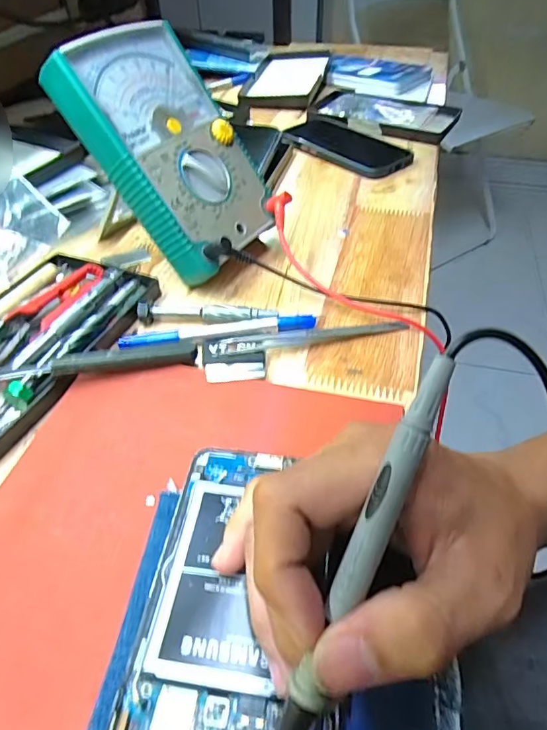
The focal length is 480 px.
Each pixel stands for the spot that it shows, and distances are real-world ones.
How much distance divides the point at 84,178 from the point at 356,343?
29.1cm

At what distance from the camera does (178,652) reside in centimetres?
17.8

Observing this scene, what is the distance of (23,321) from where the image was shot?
0.324 metres

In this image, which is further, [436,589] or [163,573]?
[163,573]

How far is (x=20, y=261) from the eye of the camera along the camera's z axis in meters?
0.371

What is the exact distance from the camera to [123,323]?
13.24 inches

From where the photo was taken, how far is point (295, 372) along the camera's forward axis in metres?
0.306

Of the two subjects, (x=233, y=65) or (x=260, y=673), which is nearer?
(x=260, y=673)

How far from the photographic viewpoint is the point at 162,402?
0.282 metres

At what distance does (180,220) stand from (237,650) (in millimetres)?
265

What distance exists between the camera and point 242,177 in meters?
0.382

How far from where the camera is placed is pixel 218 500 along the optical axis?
223mm

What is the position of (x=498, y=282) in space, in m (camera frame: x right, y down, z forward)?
(0.867, -0.316, 1.866)

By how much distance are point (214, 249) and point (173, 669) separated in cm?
25.0

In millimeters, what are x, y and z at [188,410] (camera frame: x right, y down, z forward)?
(-49, 26, 278)

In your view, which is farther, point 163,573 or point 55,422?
point 55,422

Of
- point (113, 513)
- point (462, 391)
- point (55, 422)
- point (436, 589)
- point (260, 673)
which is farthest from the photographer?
point (462, 391)

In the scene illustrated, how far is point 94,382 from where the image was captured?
0.293m

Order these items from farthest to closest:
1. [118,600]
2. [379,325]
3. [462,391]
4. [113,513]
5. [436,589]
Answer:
[462,391] → [379,325] → [113,513] → [118,600] → [436,589]

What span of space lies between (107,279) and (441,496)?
0.291 meters

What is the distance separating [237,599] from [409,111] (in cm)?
63.1

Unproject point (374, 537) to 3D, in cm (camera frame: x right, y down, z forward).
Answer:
(2.9, 5.0, 14.0)

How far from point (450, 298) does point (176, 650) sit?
74.29 inches
